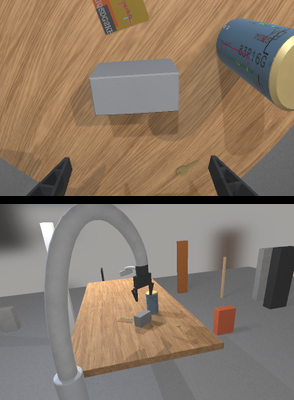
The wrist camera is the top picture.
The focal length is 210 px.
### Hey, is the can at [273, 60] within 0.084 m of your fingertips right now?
No

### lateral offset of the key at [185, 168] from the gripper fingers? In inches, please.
Estimate: 2.9 in right.

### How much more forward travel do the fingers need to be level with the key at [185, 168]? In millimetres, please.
I'd say 132 mm.

